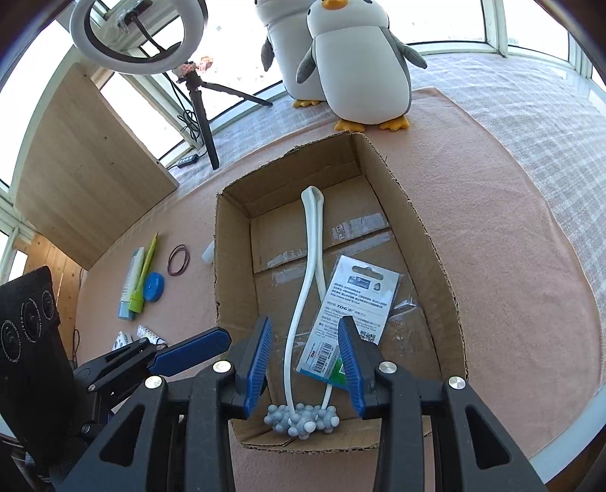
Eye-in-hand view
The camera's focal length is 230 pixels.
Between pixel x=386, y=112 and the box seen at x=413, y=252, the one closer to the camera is the box seen at x=413, y=252.
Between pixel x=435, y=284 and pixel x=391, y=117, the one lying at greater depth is pixel x=391, y=117.
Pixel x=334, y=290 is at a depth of 0.19 meters.
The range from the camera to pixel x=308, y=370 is 0.16 meters.
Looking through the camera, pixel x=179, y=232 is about 0.34 meters away.
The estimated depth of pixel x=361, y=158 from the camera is 0.22 meters.
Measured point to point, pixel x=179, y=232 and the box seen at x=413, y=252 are 0.34 meters apart.
